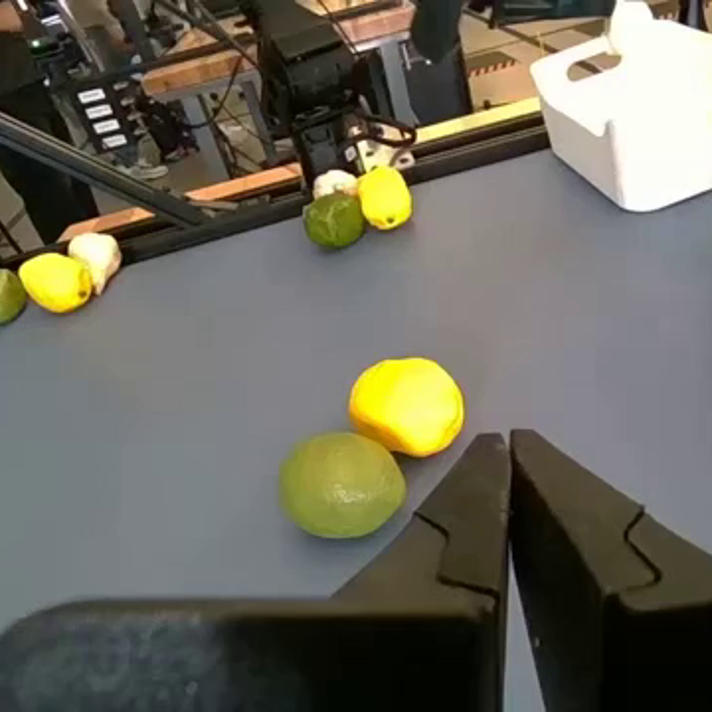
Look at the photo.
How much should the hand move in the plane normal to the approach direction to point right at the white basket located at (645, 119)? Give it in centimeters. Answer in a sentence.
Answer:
To line the gripper up with the white basket located at (645, 119) in its own frame, it should move 14.0cm right and 5.5cm up.
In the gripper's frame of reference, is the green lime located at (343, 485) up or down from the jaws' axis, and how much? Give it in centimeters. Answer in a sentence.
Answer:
The TCP, moving up or down in the gripper frame to center on the green lime located at (343, 485), needs to go 9.8cm down.
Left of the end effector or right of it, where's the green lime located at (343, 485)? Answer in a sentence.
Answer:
In the photo, the green lime located at (343, 485) is found to the left of the gripper.
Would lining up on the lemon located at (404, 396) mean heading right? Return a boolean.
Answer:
false
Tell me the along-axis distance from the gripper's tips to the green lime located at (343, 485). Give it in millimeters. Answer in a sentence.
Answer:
Along where the gripper points, the separation between its tips and the green lime located at (343, 485) is 153mm.
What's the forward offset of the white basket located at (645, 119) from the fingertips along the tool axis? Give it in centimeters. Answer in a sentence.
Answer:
Along the tool axis, the white basket located at (645, 119) sits beyond the tool tip by 39.7cm.
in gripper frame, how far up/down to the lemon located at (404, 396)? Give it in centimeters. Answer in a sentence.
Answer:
The up/down offset of the lemon located at (404, 396) from the tool axis, in the gripper's own frame, is 7.3cm down.
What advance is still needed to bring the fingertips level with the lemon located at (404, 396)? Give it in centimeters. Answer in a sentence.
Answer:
Along the gripper's pointing direction, the lemon located at (404, 396) lies ahead of the fingertips by 19.6cm.
